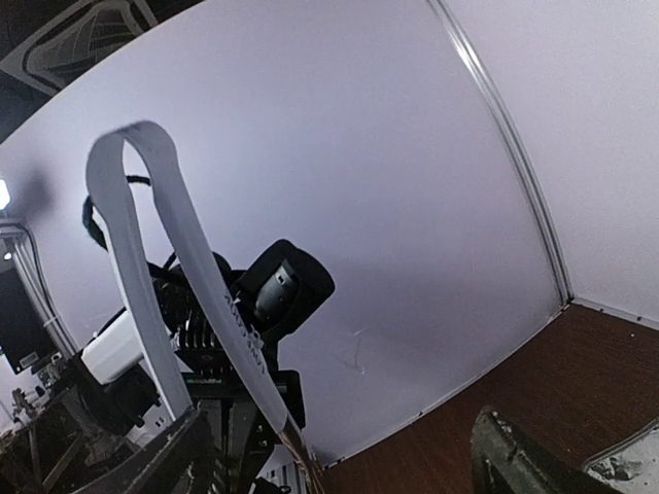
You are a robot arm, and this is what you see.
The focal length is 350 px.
Which is nearer to us in this shot, point (179, 436) or point (575, 270)?
point (179, 436)
Pick the farther one: point (111, 30) or point (282, 271).
point (111, 30)
Camera-to-point (495, 187) range in m? Number only.
0.673
What's the camera depth reading for point (597, 209) in m? Number only.
0.527
Estimate the distance between the camera and point (410, 317). I need it in m. Number only.
0.664
